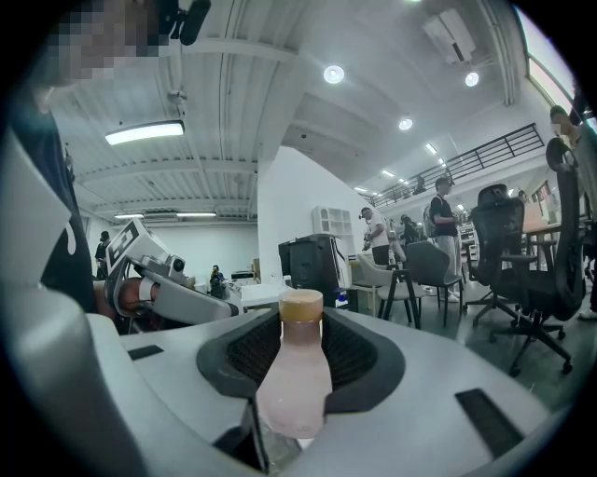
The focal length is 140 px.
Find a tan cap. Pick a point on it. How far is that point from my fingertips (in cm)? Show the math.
Where the fingertips would meet: pixel (292, 304), depth ≈ 10.7 cm
Tan cap: pixel (302, 305), depth ≈ 9.4 cm
Forward = object depth - fingertip depth = 9.4 - 10.7 = -1.3 cm
Right of the fingertips ≈ 0.8 cm
Down from the fingertips ≈ -0.6 cm
Straight-line distance = √(forward² + right² + down²) = √((-1.3)² + 0.8² + (-0.6)²) = 1.6 cm
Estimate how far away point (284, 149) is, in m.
3.223
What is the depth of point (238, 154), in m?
2.078
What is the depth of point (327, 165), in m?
6.435
